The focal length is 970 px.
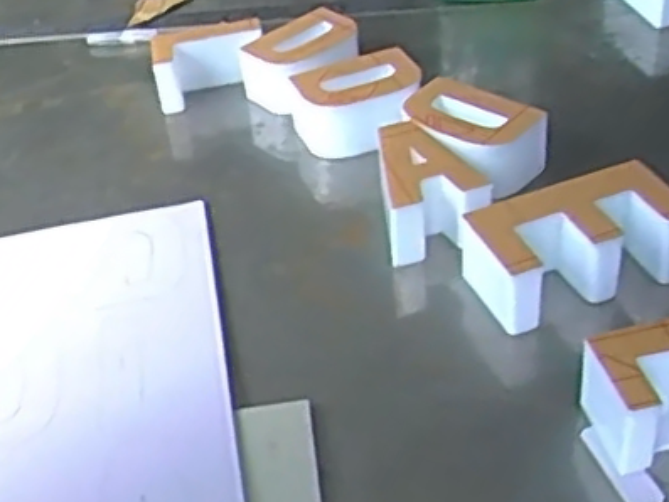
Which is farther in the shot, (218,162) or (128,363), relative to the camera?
(218,162)

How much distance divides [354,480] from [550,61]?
0.459 m

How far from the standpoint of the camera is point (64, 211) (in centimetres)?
62.6

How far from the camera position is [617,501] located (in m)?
0.435

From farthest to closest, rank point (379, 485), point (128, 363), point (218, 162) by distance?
point (218, 162) > point (128, 363) > point (379, 485)

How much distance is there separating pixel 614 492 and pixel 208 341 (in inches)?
8.51

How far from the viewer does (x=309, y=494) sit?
0.445 meters

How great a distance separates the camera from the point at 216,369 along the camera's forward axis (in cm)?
50.4

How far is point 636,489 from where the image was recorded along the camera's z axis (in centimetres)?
43.7

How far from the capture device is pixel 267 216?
24.91 inches

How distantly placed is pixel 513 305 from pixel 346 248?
0.128m

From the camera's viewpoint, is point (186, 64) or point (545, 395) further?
point (186, 64)

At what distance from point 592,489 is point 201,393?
191 millimetres

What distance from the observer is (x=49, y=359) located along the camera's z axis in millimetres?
516

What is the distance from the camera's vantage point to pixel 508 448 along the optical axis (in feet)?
1.510

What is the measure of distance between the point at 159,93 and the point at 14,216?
0.481 feet

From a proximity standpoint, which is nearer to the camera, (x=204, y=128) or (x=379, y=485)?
(x=379, y=485)

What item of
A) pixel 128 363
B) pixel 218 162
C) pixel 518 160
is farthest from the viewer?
pixel 218 162

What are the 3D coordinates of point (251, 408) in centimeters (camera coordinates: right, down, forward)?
(-4.1, 7.7, 48.1)

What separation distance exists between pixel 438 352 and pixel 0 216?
303mm

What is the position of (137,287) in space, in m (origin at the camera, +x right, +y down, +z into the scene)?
(-0.115, 0.021, 0.567)

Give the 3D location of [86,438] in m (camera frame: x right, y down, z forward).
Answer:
(-0.121, 0.091, 0.474)

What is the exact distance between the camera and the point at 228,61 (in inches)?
27.96
